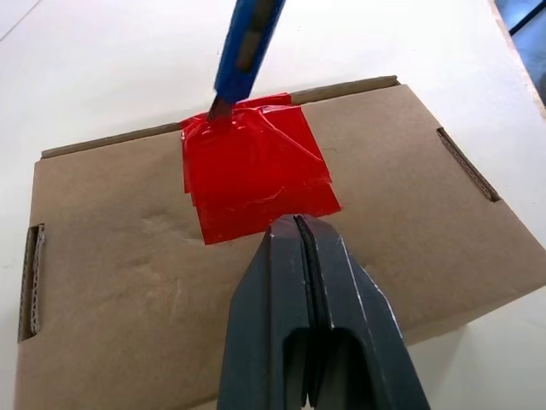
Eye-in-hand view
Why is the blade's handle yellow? The handle isn't yellow; it is blue.
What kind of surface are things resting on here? They are resting on a plain white surface, like a tabletop.
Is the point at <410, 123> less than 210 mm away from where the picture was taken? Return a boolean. true
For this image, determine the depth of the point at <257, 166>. The z-distance from the camera to the point at <257, 166> is 118 mm.
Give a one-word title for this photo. Unboxing
